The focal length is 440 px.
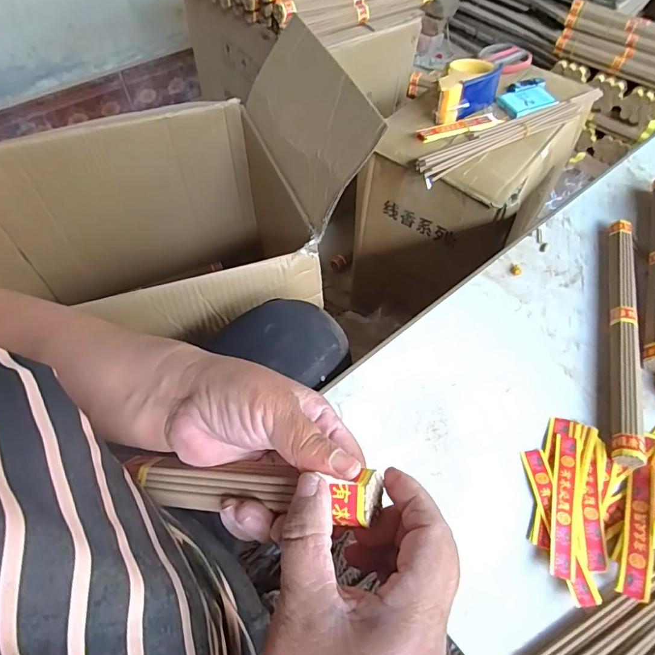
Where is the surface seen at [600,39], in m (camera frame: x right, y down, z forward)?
(0.669, -0.705, 1.071)

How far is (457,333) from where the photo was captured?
470 mm

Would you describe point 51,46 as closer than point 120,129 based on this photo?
No

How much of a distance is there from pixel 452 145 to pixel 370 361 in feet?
1.424

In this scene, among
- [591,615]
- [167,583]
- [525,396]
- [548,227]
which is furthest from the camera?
[548,227]

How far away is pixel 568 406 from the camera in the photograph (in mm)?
428

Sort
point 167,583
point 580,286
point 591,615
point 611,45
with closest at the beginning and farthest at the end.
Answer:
point 167,583 → point 591,615 → point 580,286 → point 611,45

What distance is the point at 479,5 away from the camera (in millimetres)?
1555

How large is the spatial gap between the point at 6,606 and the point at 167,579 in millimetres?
58

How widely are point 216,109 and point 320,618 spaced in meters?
0.731

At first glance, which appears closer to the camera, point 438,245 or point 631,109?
point 438,245

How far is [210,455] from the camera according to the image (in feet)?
0.772

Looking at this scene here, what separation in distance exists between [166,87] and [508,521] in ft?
4.695

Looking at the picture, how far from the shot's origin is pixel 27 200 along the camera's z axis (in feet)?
2.310

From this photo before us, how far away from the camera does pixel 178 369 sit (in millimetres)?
245

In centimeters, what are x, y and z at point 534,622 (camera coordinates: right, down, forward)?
(15.7, 22.3, 32.7)

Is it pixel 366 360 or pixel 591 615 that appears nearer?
pixel 591 615

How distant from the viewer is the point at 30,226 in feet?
2.402

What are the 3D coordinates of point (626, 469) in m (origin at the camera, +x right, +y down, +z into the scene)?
(0.272, 0.129, 0.392)

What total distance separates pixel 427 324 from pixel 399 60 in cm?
70.7

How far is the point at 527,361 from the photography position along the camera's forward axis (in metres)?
0.457

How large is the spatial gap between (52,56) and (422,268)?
41.72 inches

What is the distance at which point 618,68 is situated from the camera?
1.076 m
